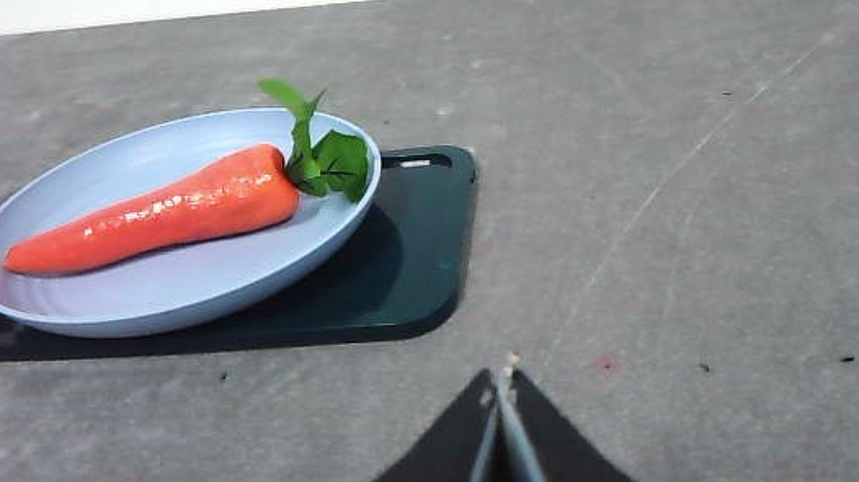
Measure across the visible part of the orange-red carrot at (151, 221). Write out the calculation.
Physical size ≈ 13.5 cm
Edges: (10, 269), (286, 177)
Size in the image = √((286 − 10)² + (269 − 177)²) = 291 px
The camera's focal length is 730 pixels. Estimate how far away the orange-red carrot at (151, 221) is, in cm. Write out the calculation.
Distance = focal length × physical size / size in the image = 730 × 13.5 / 291 = 33.9 cm
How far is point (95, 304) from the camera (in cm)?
34.5
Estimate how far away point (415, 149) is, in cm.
44.5
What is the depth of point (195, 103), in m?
0.56
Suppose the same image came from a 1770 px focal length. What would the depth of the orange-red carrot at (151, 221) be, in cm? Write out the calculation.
Distance = focal length × physical size / size in the image = 1770 × 13.5 / 291 = 82.1 cm
